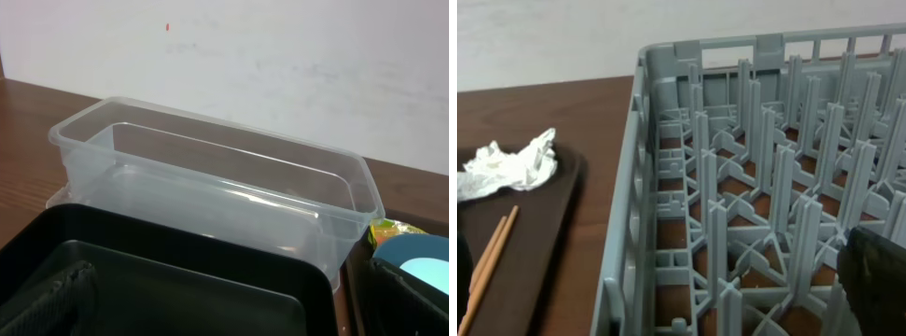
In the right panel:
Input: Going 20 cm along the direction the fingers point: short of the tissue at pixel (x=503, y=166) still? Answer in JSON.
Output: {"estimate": true}
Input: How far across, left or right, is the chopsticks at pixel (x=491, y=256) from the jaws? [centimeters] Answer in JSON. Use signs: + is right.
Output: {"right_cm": -13.2}
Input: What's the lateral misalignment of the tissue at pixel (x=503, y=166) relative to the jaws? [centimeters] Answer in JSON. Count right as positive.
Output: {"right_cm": -15.2}
